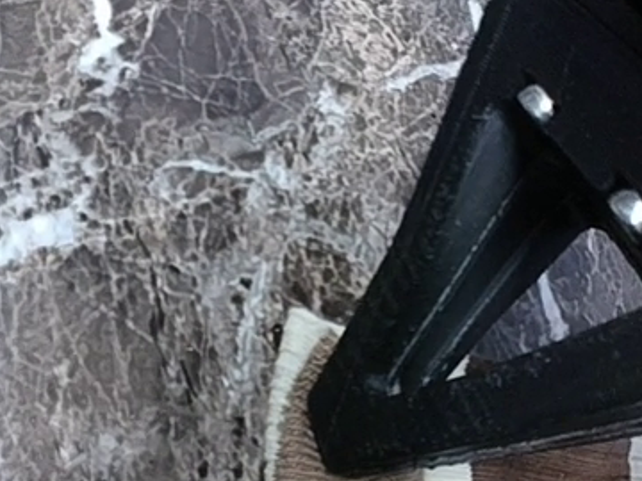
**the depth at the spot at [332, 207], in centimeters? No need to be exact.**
13 cm from the camera.

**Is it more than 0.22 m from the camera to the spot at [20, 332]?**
No.

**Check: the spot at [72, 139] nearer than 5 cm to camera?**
No.

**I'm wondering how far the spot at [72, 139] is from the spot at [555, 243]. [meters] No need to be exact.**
I'd say 0.09 m.

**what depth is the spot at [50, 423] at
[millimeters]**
Looks like 90 mm.

